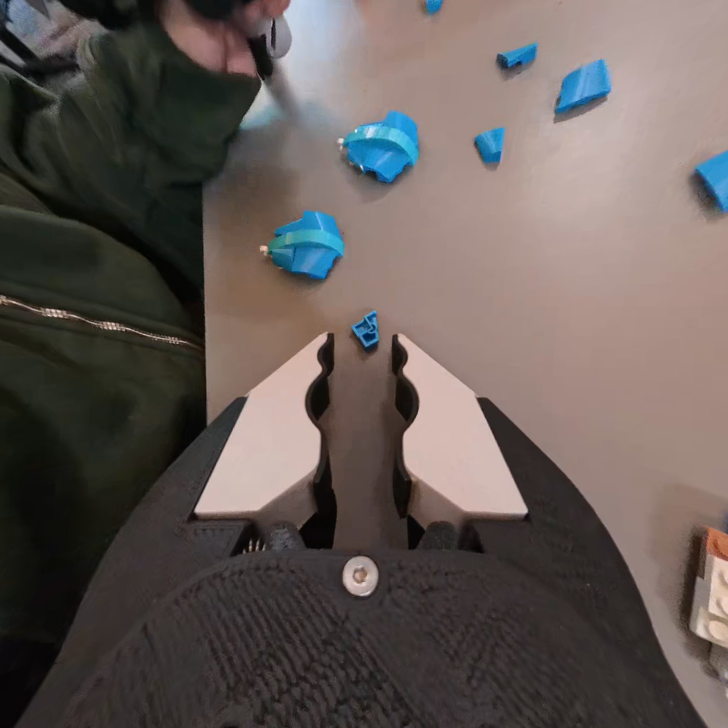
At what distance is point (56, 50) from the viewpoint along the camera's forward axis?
2.268m

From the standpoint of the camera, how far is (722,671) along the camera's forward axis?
0.092 metres

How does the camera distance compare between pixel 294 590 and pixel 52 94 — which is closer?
pixel 294 590

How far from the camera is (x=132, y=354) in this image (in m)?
0.215

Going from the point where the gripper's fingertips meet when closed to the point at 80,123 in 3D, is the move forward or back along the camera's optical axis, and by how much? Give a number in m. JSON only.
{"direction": "forward", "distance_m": 0.055}

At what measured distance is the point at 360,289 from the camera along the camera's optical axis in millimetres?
173

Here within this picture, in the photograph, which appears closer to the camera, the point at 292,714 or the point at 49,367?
the point at 292,714

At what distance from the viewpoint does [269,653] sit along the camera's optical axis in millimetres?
42

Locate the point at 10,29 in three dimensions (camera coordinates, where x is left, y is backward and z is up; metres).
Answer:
(2.978, -2.572, 2.815)

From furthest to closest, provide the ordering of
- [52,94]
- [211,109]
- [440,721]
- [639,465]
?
[52,94]
[211,109]
[639,465]
[440,721]

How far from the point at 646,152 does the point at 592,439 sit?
0.138 meters

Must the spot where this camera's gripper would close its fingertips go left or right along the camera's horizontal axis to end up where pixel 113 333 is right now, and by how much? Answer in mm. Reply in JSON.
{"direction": "left", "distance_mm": 172}

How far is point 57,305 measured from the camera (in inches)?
7.64

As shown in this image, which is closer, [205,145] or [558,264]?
[558,264]

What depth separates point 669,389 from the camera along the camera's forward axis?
11.9cm

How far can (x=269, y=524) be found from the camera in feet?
0.209

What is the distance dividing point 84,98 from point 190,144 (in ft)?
0.206

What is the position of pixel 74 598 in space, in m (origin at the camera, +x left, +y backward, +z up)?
(0.164, -0.173, -0.133)

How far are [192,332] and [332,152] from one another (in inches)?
7.20

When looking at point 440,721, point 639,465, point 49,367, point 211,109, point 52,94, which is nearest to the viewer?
point 440,721

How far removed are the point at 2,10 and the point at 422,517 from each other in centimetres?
320.0

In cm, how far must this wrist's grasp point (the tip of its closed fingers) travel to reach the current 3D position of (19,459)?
19.1

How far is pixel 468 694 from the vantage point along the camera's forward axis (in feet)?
0.127

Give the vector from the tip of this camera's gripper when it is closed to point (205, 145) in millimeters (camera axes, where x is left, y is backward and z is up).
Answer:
(113, -66, 143)

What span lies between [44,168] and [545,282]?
0.362 metres

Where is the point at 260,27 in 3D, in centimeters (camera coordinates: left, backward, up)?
(6.7, -19.7, 21.6)

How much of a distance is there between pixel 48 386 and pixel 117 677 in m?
0.207
